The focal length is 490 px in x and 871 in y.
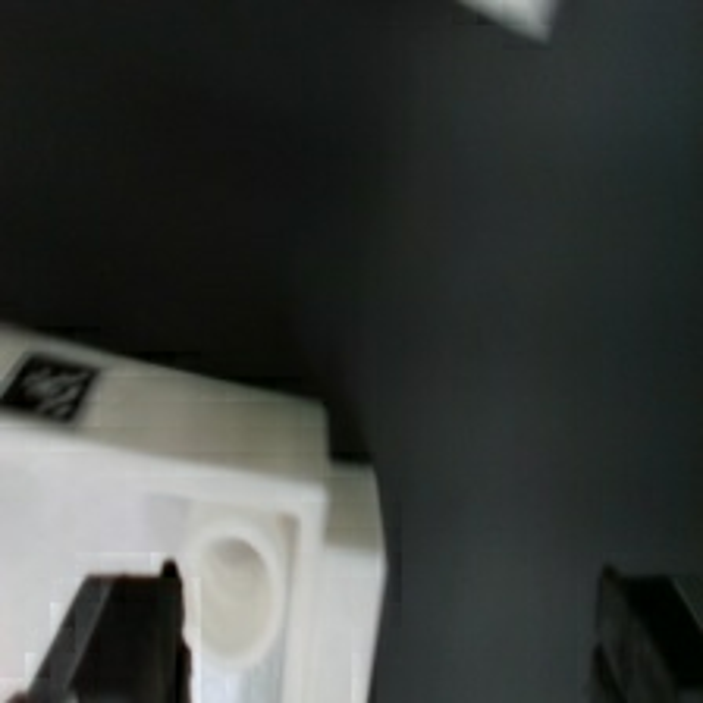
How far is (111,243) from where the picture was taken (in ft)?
0.49

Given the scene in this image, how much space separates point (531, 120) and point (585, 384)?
57mm

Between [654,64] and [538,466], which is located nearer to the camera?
[654,64]

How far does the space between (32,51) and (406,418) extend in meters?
0.13

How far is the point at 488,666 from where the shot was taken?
19.9cm

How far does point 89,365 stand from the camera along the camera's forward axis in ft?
0.50

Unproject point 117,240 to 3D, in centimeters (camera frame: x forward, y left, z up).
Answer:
(14.9, 7.2, 1.8)

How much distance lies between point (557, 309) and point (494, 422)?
3.0cm

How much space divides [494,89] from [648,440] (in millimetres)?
96

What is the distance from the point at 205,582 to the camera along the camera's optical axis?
0.15 metres

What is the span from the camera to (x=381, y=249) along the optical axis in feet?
0.51

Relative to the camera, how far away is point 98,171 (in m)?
0.14

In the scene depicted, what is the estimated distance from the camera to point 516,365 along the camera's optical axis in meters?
0.17

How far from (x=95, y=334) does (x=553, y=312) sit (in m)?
0.15

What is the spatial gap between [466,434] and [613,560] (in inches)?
2.73

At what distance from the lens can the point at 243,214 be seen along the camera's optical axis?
151mm

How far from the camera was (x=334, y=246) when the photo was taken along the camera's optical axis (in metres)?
0.15

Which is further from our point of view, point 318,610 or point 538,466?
point 538,466

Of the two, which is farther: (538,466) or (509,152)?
(538,466)

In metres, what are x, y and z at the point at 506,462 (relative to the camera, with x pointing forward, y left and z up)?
(0.178, -0.054, -0.024)

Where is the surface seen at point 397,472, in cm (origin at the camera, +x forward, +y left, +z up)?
(17.5, -1.4, -2.5)
